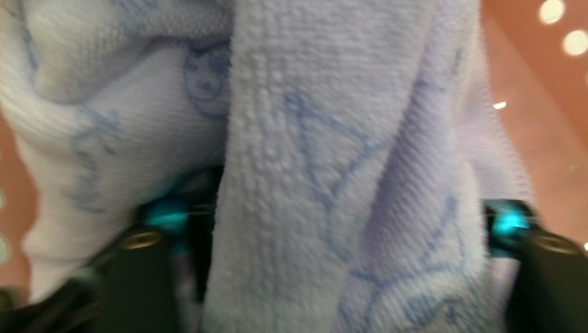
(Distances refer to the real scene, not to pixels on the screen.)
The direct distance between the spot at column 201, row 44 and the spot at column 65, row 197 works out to 0.050 m.
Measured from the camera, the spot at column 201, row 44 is 0.071 m away.
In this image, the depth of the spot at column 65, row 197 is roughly 0.075 m.
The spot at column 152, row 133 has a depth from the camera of 0.071 m.
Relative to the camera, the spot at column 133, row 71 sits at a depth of 0.071 m.
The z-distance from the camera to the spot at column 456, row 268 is 0.065 m.
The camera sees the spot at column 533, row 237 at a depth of 0.069 m.
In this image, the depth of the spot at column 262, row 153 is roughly 0.056 m.
